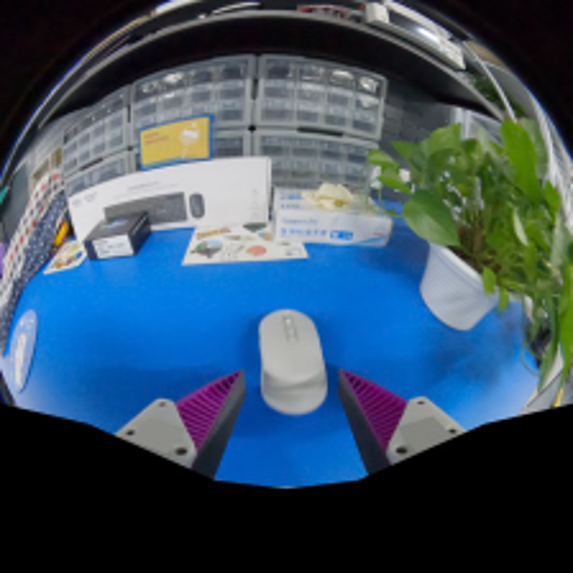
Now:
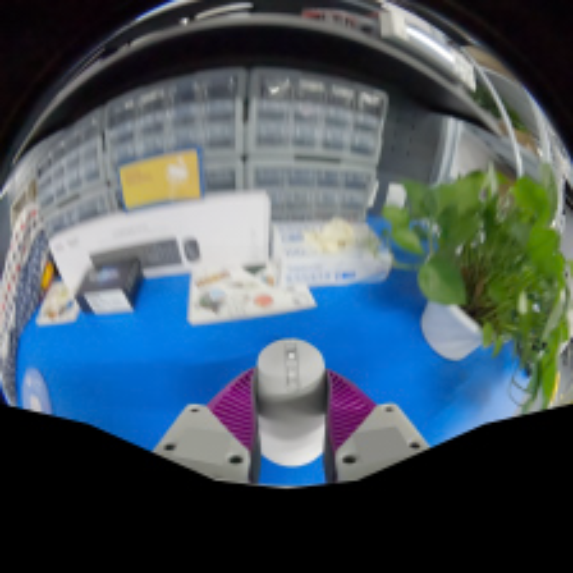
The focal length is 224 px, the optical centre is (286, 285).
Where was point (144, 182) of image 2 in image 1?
[161, 143]
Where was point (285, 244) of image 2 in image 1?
[283, 200]
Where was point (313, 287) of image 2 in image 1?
[308, 244]
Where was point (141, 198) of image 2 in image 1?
[157, 157]
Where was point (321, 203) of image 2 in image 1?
[323, 173]
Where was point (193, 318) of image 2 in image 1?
[186, 262]
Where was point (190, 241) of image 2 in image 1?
[196, 195]
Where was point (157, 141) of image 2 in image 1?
[176, 112]
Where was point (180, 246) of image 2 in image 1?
[186, 200]
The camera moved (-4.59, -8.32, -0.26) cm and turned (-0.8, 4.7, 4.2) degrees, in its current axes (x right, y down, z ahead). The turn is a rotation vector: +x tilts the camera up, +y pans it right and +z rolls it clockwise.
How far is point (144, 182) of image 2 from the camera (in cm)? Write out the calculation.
In image 1: (161, 143)
Lens distortion: too large to triangulate
Depth by eye ≈ 27.6 cm
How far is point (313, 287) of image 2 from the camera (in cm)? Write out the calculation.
In image 1: (308, 244)
Lens distortion: small
Corrected for the turn = (308, 244) rotated by (0.8, -4.7, -4.2) degrees = (286, 240)
Disparity in y = 240 − 287 = -47 px
Pixels from centre = 240 − 285 = -45 px
Depth = (focal length × move down − pixels from centre × move ahead) ÷ disparity = (224 × (-8.32) − (-45) × (-0.26)) ÷ (-47) = (-1863.68 − 11.7) ÷ (-47) = -1875.38 ÷ (-47) = 39.9 cm
